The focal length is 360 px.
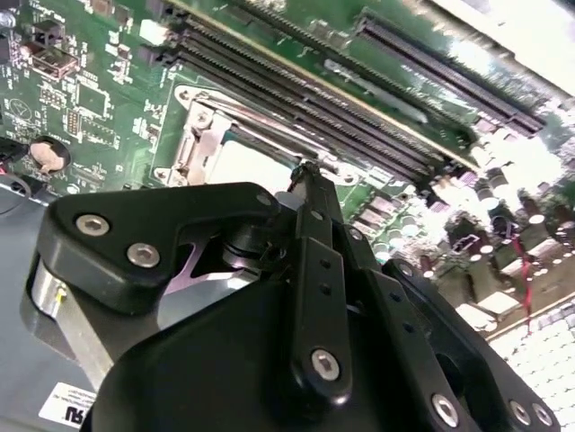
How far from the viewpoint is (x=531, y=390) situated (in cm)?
9.0

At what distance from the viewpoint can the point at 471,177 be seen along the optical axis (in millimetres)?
160

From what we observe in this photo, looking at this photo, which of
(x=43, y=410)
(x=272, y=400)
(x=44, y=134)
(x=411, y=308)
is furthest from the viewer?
(x=44, y=134)

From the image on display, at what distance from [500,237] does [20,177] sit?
28.1 centimetres

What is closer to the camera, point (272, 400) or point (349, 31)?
point (272, 400)

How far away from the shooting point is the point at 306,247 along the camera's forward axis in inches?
3.81

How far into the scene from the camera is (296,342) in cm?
6.6

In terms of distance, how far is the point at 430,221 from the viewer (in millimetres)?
204

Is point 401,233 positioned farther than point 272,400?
Yes

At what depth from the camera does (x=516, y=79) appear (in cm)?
14.8

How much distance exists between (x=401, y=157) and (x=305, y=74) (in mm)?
73

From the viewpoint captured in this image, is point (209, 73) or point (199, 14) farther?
point (209, 73)

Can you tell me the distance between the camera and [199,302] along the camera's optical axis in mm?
260

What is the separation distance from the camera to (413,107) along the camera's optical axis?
0.151 m

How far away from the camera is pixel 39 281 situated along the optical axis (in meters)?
0.077

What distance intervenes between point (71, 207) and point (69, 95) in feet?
0.484

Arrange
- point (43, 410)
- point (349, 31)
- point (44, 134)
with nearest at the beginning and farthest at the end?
point (349, 31), point (43, 410), point (44, 134)

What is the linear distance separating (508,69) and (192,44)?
0.135m

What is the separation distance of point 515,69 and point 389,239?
104 millimetres

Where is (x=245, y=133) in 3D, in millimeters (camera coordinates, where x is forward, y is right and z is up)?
(183, -21, 41)

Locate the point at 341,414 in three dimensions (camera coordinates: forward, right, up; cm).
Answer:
(6.5, 1.0, -3.7)

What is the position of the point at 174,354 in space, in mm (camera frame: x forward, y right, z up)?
(61, -19, -24)

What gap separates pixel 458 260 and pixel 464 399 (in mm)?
144
